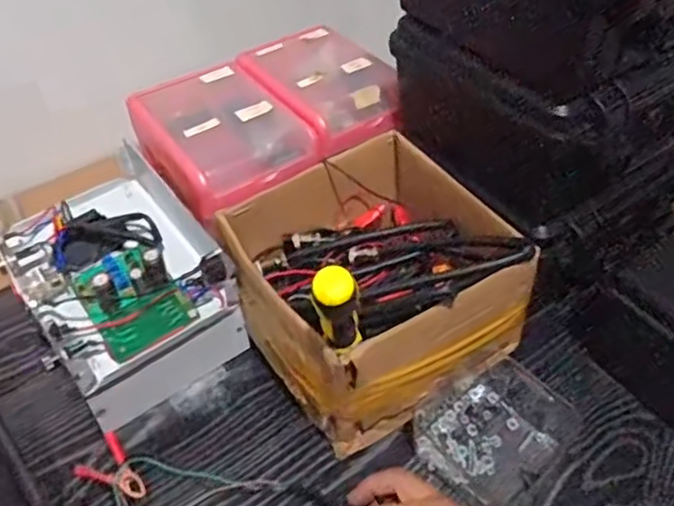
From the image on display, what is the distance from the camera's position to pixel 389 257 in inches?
23.40

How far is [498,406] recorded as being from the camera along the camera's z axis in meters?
0.574

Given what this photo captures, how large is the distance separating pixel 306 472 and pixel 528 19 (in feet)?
1.313

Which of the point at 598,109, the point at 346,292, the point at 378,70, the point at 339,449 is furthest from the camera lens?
the point at 378,70

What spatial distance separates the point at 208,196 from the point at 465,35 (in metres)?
0.267

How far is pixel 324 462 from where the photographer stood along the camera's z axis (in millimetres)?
544

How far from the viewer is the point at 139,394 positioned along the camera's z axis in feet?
2.093

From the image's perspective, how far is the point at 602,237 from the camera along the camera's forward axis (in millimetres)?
577

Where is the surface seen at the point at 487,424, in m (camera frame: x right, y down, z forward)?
(0.130, 0.145, 0.565)

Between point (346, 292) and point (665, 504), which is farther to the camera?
point (665, 504)

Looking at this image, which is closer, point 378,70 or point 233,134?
point 233,134

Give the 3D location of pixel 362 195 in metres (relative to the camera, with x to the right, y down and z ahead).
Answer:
(0.027, -0.062, 0.672)

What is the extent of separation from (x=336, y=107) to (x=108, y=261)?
0.287 m

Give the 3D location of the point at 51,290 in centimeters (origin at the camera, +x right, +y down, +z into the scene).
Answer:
(-23.9, 2.9, 56.2)

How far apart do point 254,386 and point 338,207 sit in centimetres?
19.2

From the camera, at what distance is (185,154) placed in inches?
23.57

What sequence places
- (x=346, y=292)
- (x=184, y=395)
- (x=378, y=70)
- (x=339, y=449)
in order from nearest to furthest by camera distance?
(x=346, y=292), (x=339, y=449), (x=184, y=395), (x=378, y=70)

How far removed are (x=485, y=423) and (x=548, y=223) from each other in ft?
0.601

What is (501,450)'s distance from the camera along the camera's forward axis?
0.550 metres

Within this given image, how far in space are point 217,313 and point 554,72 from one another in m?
0.349

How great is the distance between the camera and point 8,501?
427 millimetres

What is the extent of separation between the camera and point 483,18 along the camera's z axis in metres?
0.505
